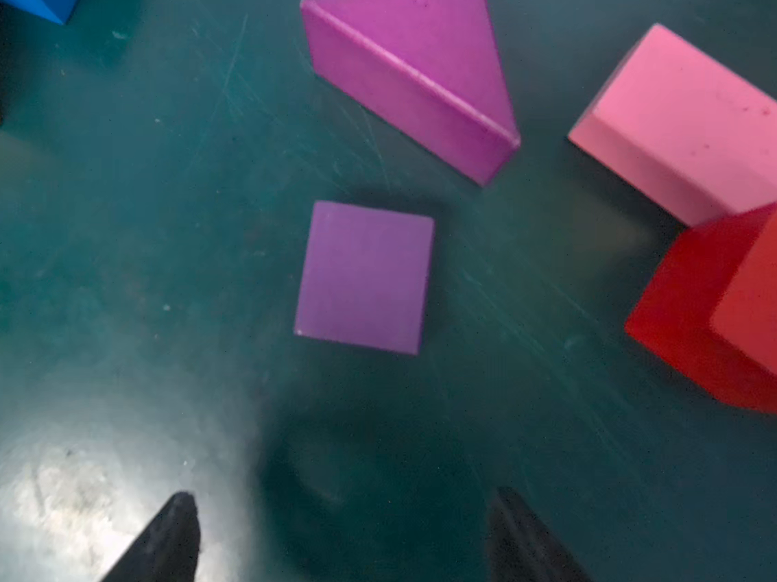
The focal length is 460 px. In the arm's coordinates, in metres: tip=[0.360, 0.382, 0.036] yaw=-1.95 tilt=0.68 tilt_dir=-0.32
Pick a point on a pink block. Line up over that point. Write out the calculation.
Pink block: pixel (690, 134)
Where the gripper would land: (339, 496)
Gap right in the image ≈ 0.084 m
Gap up in the image ≈ 0.081 m
Image right, in the arm's axes = (cos(yaw), sin(yaw)) = (cos(-1.95), sin(-1.95)) = (-0.370, -0.929)
Image up, in the arm's axes = (-sin(yaw), cos(yaw)) = (0.929, -0.370)
Move = gap right · image right + gap up · image up = 0.084 · (-0.370, -0.929) + 0.081 · (0.929, -0.370) = (0.044, -0.108) m
Goal = tip + move = (0.360, 0.382) + (0.044, -0.108) = (0.404, 0.274) m
Distance to move = √(0.044² + (-0.108)²) = 0.117 m
Lined up before the move (within 0.02 m)? 0.117 ≥ 0.02, so no
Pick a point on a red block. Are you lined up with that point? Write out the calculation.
Red block: pixel (773, 308)
Where the gripper would land: (339, 496)
Gap right in the image ≈ 0.084 m
Gap up in the image ≈ 0.040 m
Image right, in the arm's axes = (cos(yaw), sin(yaw)) = (cos(-1.95), sin(-1.95)) = (-0.370, -0.929)
Image up, in the arm's axes = (-sin(yaw), cos(yaw)) = (0.929, -0.370)
Move = gap right · image right + gap up · image up = 0.084 · (-0.370, -0.929) + 0.040 · (0.929, -0.370) = (0.006, -0.093) m
Goal = tip + move = (0.360, 0.382) + (0.006, -0.093) = (0.366, 0.289) m
Distance to move = √(0.006² + (-0.093)²) = 0.093 m
Lined up (within 0.02 m)? 0.093 ≥ 0.02, so no
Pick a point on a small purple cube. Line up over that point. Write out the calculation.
Small purple cube: pixel (370, 247)
Where the gripper would land: (339, 496)
Gap right in the image ≈ 0.007 m
Gap up in the image ≈ 0.055 m
Image right, in the arm's axes = (cos(yaw), sin(yaw)) = (cos(-1.95), sin(-1.95)) = (-0.370, -0.929)
Image up, in the arm's axes = (-sin(yaw), cos(yaw)) = (0.929, -0.370)
Move = gap right · image right + gap up · image up = 0.007 · (-0.370, -0.929) + 0.055 · (0.929, -0.370) = (0.049, -0.027) m
Goal = tip + move = (0.360, 0.382) + (0.049, -0.027) = (0.409, 0.355) m
Distance to move = √(0.049² + (-0.027)²) = 0.056 m
Lined up before the move (within 0.02 m)? 0.056 ≥ 0.02, so no
